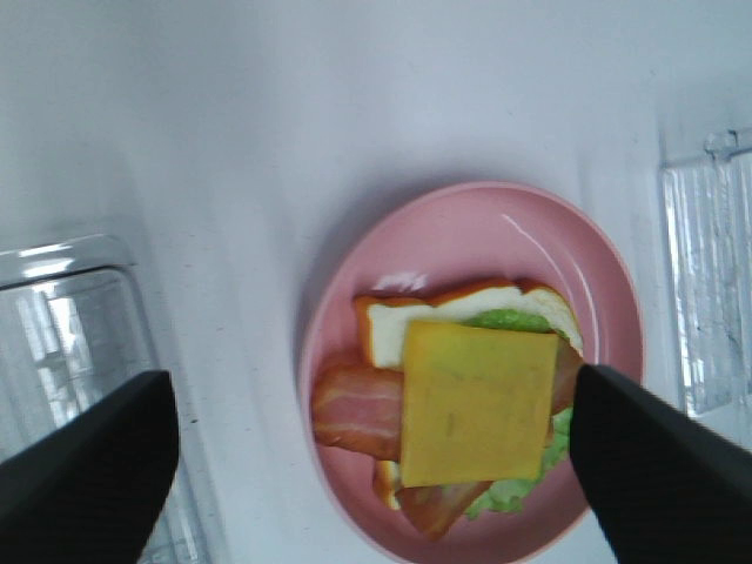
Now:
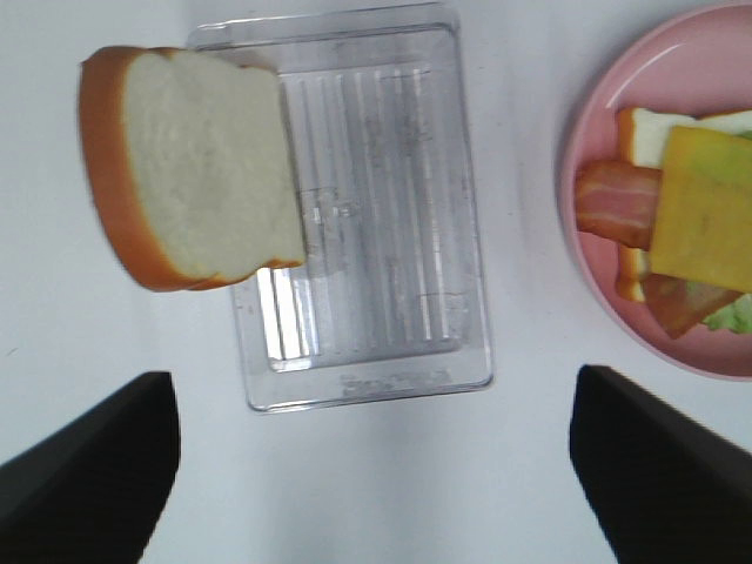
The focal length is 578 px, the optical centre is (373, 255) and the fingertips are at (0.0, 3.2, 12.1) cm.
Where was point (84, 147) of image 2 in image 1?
out of view
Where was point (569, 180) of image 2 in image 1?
[306, 385]
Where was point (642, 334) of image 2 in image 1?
[395, 549]
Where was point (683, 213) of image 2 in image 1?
[428, 416]
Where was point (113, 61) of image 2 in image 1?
out of view
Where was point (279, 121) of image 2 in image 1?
out of view
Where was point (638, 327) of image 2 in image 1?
[399, 537]
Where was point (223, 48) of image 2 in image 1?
out of view
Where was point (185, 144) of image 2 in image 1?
out of view
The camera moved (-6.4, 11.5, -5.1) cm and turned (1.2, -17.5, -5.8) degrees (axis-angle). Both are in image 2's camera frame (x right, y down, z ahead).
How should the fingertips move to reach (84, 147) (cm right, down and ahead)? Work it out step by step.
Match in image 1: out of view, so can't triangulate
Depth by eye ≈ 20.1 cm
Right of the camera = (x - centre x) × depth / focal length = (84 - 373) × 20.1 / 578 = -10.1 cm
Down from the camera = (y - centre y) × depth / focal length = (147 - 255) × 20.1 / 578 = -3.8 cm
From the fingertips = (right, down, depth) - fingertips = (-10.1, -3.8, 20.1) - (0.0, 3.2, 12.1) = (-10.1, -7.0, 8.0) cm
Between the fingers? no
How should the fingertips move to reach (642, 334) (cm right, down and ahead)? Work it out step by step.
Match in image 1: (395, 549)
Lens distortion: small
With the camera's turn undone = (395, 549) rotated by (-1.2, 17.5, 5.8) degrees = (547, 591)
Shift in y = 591 - 334 = 257 px
Pixels from centre = 591 - 255 = 336 px
Depth = (focal length × move down - pixels from centre × move ahead) / shift = (578 × 11.5 - 336 × (-5.1)) / 257 = (6647 - (-1713.6)) / 257 = 8360.6 / 257 = 32.5 cm
Right of the camera ≈ 14.9 cm
Down from the camera ≈ 4.4 cm
From the fingertips = (right, down, depth) - fingertips = (14.9, 4.4, 32.5) - (0.0, 3.2, 12.1) = (14.9, 1.2, 20.4) cm
Between the fingers? no
